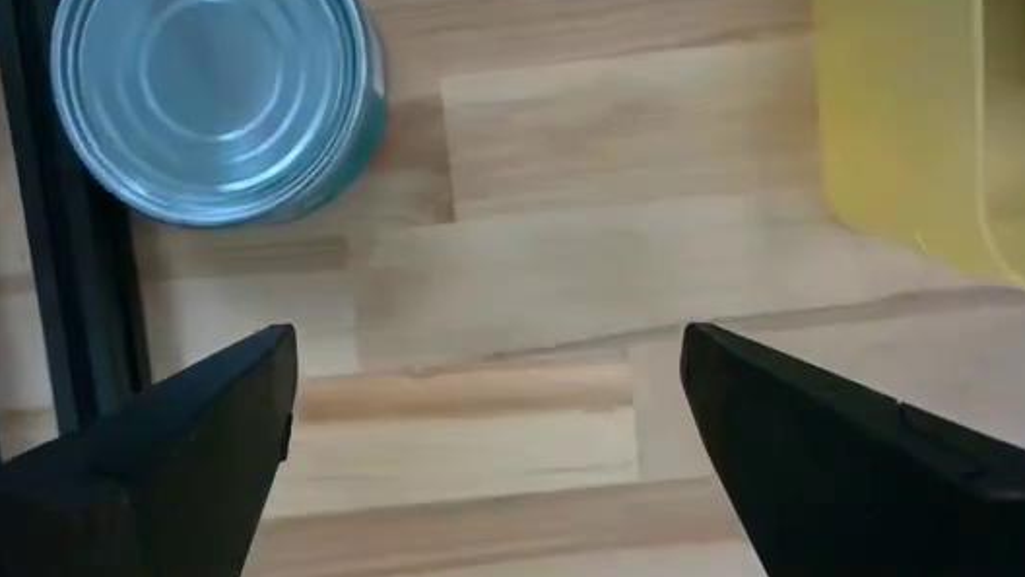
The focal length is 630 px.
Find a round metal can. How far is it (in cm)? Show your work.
Location: (218, 53)
Edge pixels: (51, 77), (379, 47)
Apparent size = sqrt((379 - 51)^2 + (77 - 47)^2) = 329 px
True size ≈ 8.4 cm
Distance = focal length * true size / apparent size = 630 * 8.4 / 329 = 16.1 cm
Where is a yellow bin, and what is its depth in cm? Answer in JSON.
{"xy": [932, 26], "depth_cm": 12.9}
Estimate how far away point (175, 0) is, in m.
0.156
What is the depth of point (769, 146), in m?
0.184
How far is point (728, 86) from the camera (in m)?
0.184
